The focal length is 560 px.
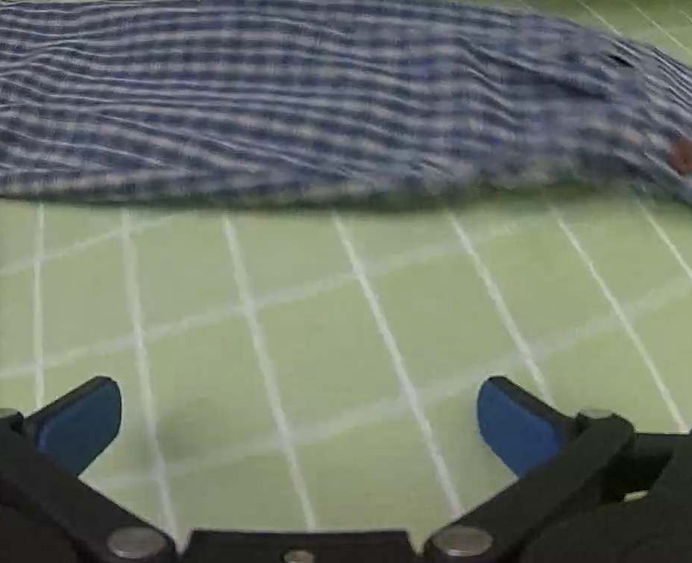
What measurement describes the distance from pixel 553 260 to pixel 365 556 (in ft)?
0.474

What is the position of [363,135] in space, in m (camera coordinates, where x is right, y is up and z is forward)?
(0.007, 0.054, 0.204)

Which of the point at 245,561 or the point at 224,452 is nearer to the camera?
the point at 245,561

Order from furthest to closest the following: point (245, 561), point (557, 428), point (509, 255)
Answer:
point (509, 255) → point (557, 428) → point (245, 561)

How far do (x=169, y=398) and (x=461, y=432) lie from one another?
0.278ft

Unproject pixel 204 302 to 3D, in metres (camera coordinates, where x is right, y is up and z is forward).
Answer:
(-0.045, -0.007, 0.175)

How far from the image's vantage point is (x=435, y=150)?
19.8 cm

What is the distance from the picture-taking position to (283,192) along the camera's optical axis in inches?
7.69

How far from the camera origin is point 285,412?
0.154m

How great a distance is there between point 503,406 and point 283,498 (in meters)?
0.064

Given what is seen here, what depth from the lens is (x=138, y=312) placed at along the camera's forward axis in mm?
174

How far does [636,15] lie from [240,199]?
25.4cm

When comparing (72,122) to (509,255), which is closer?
(509,255)

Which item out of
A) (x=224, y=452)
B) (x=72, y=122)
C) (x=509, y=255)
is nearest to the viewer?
(x=224, y=452)

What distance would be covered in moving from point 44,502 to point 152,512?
3.38 inches

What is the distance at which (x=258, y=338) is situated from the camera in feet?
0.549

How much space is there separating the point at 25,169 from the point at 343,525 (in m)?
0.186

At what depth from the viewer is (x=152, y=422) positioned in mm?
153

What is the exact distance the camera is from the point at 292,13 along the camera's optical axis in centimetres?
24.4

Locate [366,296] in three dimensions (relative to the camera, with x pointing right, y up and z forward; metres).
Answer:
(0.007, -0.005, 0.175)

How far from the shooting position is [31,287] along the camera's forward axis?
18.0 centimetres

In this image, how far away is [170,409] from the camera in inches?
6.08
